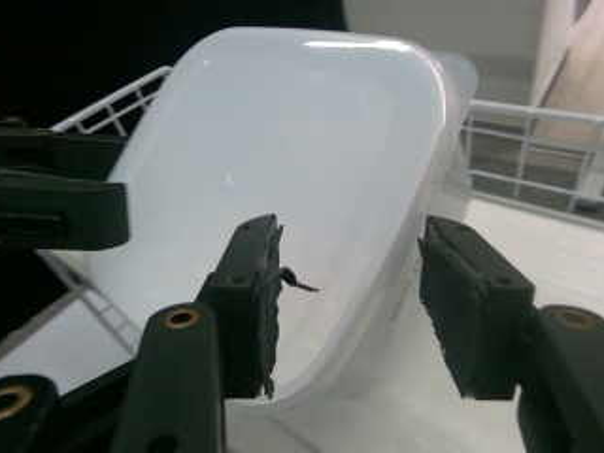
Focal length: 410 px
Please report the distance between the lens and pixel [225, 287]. 7.3 centimetres or so.
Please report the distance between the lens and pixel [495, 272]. 7.5 centimetres or so.
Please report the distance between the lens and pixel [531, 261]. 17.9 centimetres or so.
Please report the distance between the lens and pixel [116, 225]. 13.7 centimetres or so.
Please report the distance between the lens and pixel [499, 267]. 7.7 centimetres or so.
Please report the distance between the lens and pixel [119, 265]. 22.5 centimetres or so.
